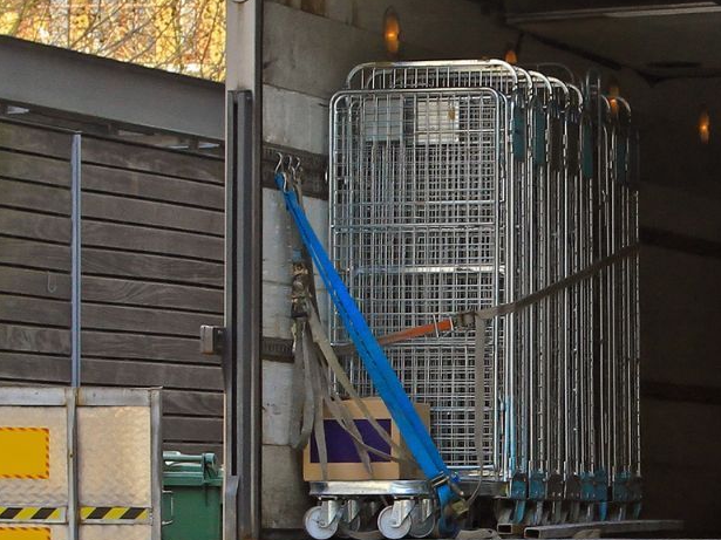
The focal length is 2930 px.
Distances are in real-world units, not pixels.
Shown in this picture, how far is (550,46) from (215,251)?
6.48 metres

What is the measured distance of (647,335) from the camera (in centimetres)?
1146

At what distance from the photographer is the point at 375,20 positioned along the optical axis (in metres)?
10.3

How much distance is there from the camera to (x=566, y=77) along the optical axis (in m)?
11.3

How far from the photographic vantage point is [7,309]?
52.2 feet

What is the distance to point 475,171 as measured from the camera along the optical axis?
10.0 m

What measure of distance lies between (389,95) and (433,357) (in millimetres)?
912

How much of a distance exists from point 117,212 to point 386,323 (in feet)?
22.6

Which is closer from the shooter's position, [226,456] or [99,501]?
[226,456]

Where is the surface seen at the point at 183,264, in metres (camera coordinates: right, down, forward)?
(-1.05, -0.03, 17.34)

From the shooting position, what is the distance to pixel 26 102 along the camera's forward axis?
15.8 metres

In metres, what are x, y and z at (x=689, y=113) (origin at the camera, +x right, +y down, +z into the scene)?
(1.37, -0.65, 12.22)

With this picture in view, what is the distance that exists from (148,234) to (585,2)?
633 cm

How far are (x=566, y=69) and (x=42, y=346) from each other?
5.55m

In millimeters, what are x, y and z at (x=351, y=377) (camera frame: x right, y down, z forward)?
(-32, 366, 9923)

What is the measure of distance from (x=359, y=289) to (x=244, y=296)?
2.25ft

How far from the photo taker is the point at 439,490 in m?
9.84

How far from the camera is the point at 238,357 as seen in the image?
945 centimetres

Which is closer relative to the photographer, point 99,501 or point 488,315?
point 488,315

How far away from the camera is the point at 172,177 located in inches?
677

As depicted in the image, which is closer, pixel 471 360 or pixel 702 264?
pixel 471 360
